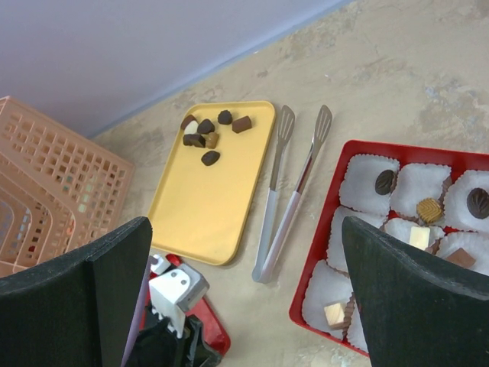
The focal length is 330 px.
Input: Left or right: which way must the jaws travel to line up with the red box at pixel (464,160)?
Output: Right
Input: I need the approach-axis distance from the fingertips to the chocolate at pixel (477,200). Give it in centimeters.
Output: Roughly 14.8cm
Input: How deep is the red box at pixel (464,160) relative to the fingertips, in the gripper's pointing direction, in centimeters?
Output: Roughly 18.8cm
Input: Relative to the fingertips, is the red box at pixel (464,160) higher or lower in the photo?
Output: Higher
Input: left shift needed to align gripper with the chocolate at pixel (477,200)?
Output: Nope
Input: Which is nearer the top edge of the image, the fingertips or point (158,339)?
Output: The fingertips
